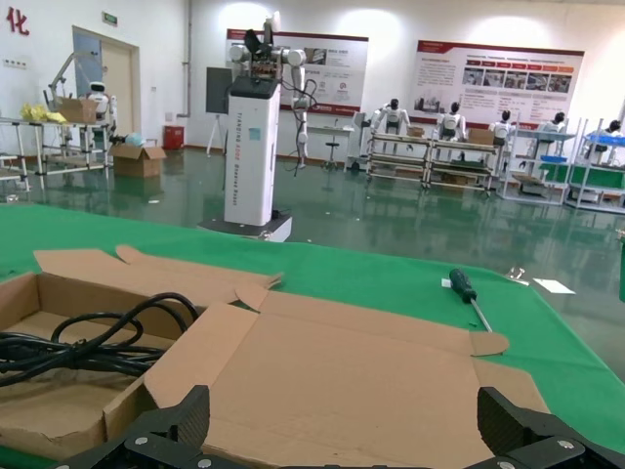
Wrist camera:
[request] From where the camera sits, does the spot at <76, 408> lie nearer than the screwdriver handle seen at <460, 285>?
A. No
B. Yes
[reply] B
[request] need distance the spot at <235, 168> to the screwdriver handle seen at <460, 285>
A. 2.12 m
B. 3.47 m
[reply] A
[request] Is the spot at <217, 196> less than 1.9 m out from the lens?
A. No
B. Yes
[reply] A
[request] Let me know the depth of the spot at <11, 290>.
A. 0.06 m
B. 0.22 m
C. 0.44 m
D. 0.11 m
[reply] C
[request] Give the depth of the spot at <466, 46> relative to the camera.
A. 5.99 m
B. 3.00 m
C. 1.51 m
D. 0.76 m
[reply] A
[request] Checking: how far is the spot at <307, 214> from my camera right now?
A. 4.08 m
B. 19.35 m
C. 1.88 m
D. 8.89 m
[reply] A
[request] Measure the straight-line distance from the spot at <577, 179> to the spot at <307, 214>.
A. 8.57 m
B. 4.17 m
[reply] B
